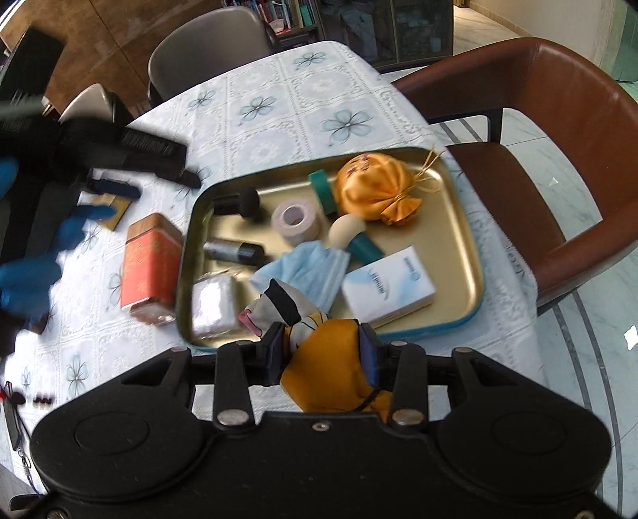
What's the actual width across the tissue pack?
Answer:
approximately 76mm
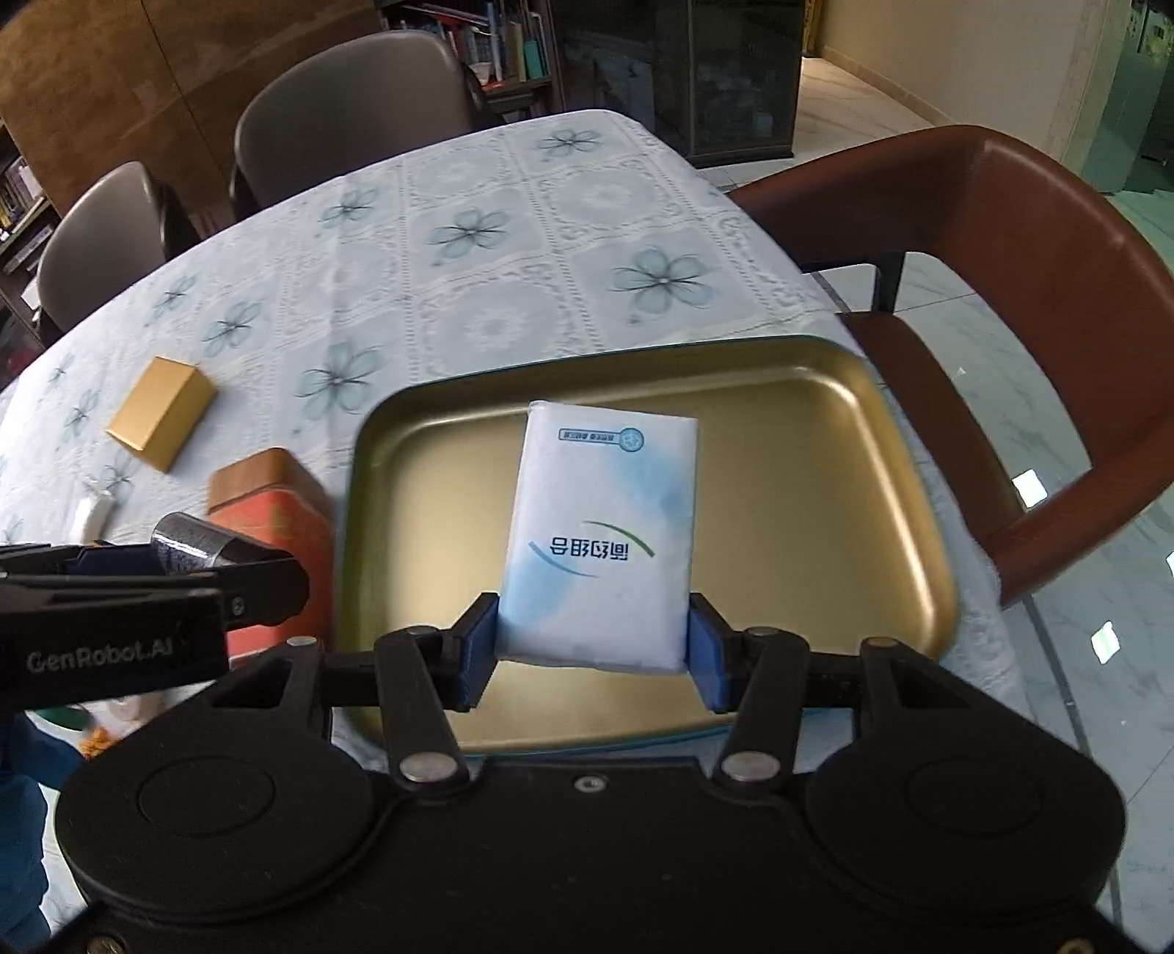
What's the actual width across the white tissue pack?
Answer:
approximately 45mm
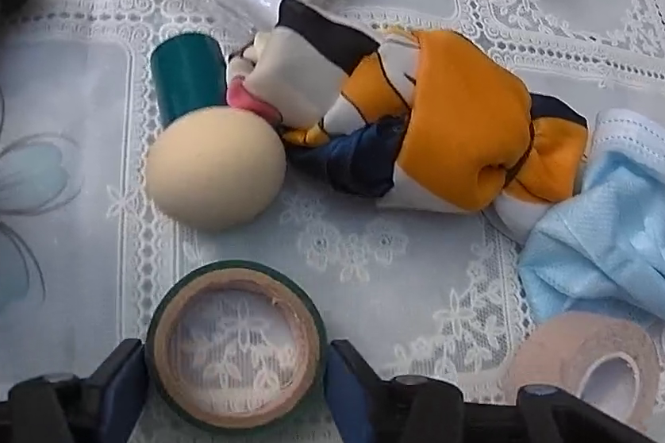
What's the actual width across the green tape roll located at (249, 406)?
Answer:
approximately 50mm
